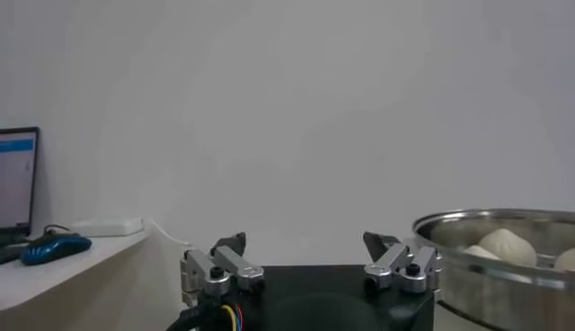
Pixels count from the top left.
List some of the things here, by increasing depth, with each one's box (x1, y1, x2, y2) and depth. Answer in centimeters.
1. metal steamer pot: [412, 209, 575, 331], 28.9 cm
2. white steamed bun: [464, 246, 500, 260], 38.6 cm
3. white steamed bun: [479, 228, 537, 266], 43.8 cm
4. blue computer mouse: [20, 234, 92, 265], 45.8 cm
5. white power adapter: [70, 218, 145, 237], 60.9 cm

